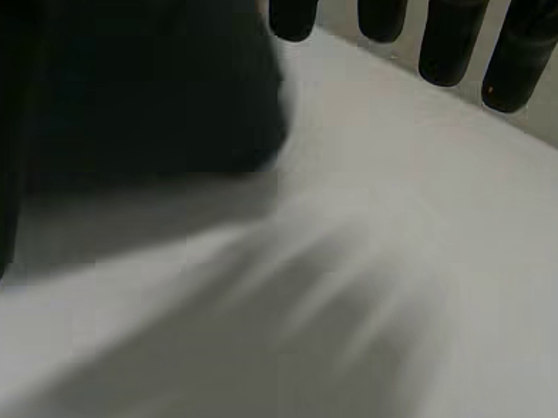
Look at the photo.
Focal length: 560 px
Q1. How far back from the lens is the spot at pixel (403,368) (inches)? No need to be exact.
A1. 14 in

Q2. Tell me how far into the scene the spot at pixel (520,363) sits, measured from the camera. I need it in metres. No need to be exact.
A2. 0.39 m

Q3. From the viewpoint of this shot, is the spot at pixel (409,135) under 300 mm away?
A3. No

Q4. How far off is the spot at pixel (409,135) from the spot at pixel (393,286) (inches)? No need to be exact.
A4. 8 in

